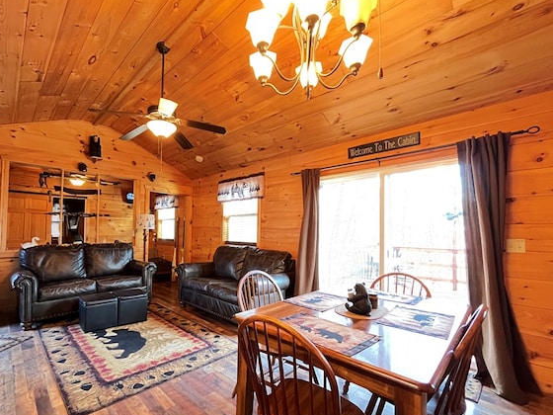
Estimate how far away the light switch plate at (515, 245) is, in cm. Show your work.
Edge pixels: (505, 245), (526, 245)
Physical span ≈ 17.2 cm
Span in the image = 526 - 505 = 21 px
Focal length ≈ 280 px
Depth = focal length * physical span / span in the image = 280 * 17.2 / 21 = 229.3 cm
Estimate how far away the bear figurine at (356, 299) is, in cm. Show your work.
Edge pixels: (358, 282), (358, 315)
Physical span ≈ 19.5 cm
Span in the image = 315 - 282 = 33 px
Depth = focal length * physical span / span in the image = 280 * 19.5 / 33 = 165.5 cm
